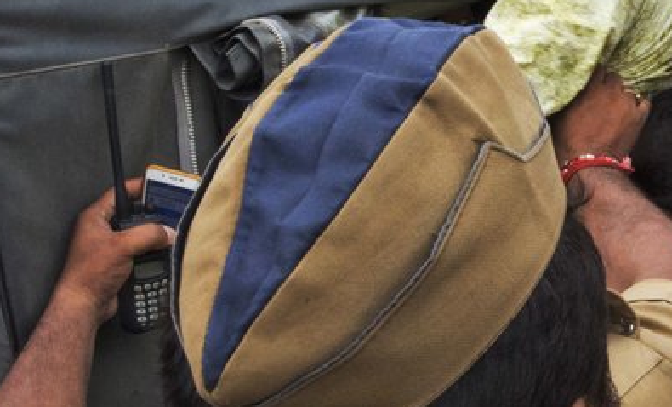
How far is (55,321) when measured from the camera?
6.19ft

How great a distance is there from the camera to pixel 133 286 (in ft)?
6.52

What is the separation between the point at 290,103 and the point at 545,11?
1.00 metres

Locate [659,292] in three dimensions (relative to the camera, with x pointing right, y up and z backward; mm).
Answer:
(399, -109, -1573)

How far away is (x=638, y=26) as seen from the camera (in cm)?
200

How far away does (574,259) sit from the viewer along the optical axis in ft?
3.41

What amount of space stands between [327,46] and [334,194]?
18cm

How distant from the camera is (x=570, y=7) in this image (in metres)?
1.94

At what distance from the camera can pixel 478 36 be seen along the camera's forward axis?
1.07m

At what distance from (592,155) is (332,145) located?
1.09 m

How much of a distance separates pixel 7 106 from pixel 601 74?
2.84 feet

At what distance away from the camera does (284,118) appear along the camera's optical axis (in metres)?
1.01

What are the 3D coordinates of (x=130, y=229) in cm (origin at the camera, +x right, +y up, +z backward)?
(-30, -4, -196)

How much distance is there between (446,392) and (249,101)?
117cm

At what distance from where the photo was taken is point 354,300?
0.93m

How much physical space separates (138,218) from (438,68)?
3.44ft

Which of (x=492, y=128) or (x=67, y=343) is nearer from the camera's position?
(x=492, y=128)

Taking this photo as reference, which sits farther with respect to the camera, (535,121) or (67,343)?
(67,343)

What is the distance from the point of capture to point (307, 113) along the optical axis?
1.01 meters

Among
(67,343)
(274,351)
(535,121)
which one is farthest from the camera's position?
(67,343)

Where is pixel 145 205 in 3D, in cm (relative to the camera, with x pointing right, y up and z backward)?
(-28, 0, -201)

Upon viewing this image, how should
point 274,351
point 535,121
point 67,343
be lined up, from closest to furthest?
point 274,351
point 535,121
point 67,343
